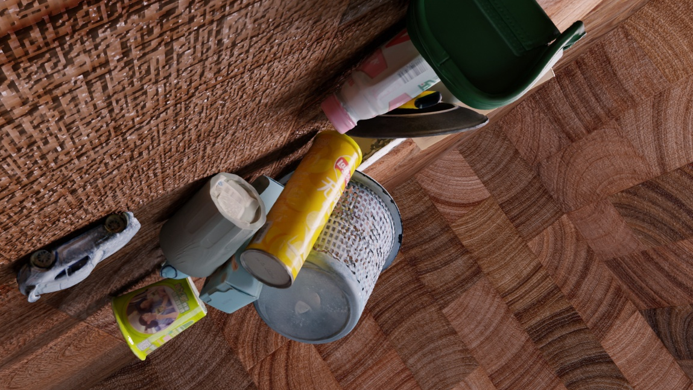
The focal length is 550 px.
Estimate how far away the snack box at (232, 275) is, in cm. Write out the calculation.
Edges: (281, 184), (221, 311)
Physical span ≈ 18.3 cm
Span in pixels = √((281 − 221)² + (311 − 184)²) = 140 px
Distance = focal length × physical span ÷ span in pixels = 550 × 18.3 ÷ 140 = 71.9 cm
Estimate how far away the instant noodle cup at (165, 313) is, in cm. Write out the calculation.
Edges: (120, 331), (198, 293)
Physical span ≈ 13.8 cm
Span in pixels = √((198 − 120)² + (331 − 293)²) = 87 px
Distance = focal length × physical span ÷ span in pixels = 550 × 13.8 ÷ 87 = 87.2 cm
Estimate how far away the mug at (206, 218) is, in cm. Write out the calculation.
Edges: (162, 276), (253, 186)
Physical span ≈ 15.2 cm
Span in pixels = √((253 − 162)² + (276 − 186)²) = 128 px
Distance = focal length × physical span ÷ span in pixels = 550 × 15.2 ÷ 128 = 65.3 cm
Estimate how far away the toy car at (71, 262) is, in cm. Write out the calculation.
Edges: (18, 286), (140, 226)
Physical span ≈ 12.8 cm
Span in pixels = √((140 − 18)² + (286 − 226)²) = 136 px
Distance = focal length × physical span ÷ span in pixels = 550 × 12.8 ÷ 136 = 51.8 cm
